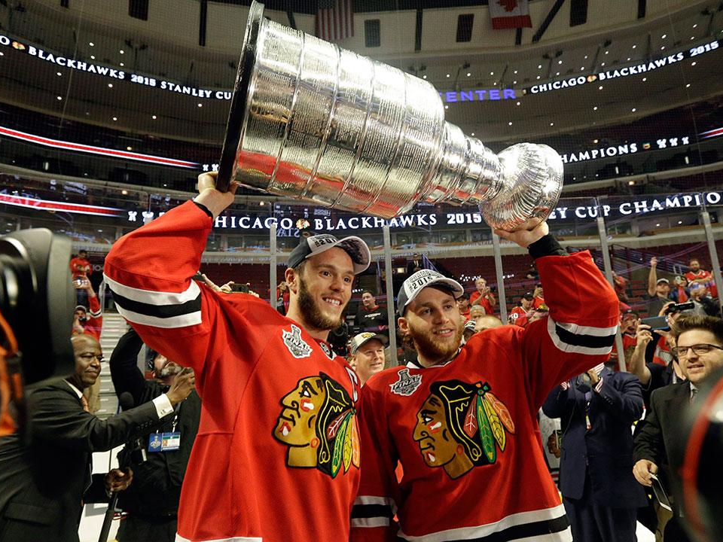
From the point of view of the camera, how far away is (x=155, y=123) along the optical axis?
624 inches

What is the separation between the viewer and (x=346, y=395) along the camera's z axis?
153 cm

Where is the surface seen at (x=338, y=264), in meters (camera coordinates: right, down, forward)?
(-0.08, -0.02, 1.78)

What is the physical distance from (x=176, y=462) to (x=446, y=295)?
1.74m

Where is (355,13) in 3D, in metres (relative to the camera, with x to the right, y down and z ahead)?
(-0.15, -6.95, 13.60)

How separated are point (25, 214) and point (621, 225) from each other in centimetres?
586

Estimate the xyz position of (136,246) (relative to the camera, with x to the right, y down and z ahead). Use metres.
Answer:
(-0.54, -0.06, 1.23)

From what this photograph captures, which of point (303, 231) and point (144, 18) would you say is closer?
point (303, 231)

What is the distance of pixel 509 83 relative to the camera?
609 inches

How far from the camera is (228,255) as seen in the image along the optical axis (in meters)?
5.02

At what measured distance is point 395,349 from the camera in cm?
487

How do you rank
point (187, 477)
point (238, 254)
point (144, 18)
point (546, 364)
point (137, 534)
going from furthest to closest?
point (144, 18), point (238, 254), point (137, 534), point (546, 364), point (187, 477)

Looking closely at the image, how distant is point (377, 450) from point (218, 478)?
2.10 ft

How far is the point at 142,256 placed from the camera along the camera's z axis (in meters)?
1.22

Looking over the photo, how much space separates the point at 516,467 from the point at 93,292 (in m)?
3.85

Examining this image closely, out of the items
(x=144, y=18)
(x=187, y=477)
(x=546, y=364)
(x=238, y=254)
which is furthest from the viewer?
(x=144, y=18)

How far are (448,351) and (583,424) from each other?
1751 mm

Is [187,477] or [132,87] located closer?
[187,477]

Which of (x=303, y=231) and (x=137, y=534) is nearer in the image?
(x=137, y=534)

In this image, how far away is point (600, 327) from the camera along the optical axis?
1522 millimetres

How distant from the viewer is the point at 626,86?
14.9 meters

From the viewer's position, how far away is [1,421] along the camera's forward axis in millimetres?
444

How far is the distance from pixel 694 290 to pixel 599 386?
3492 mm
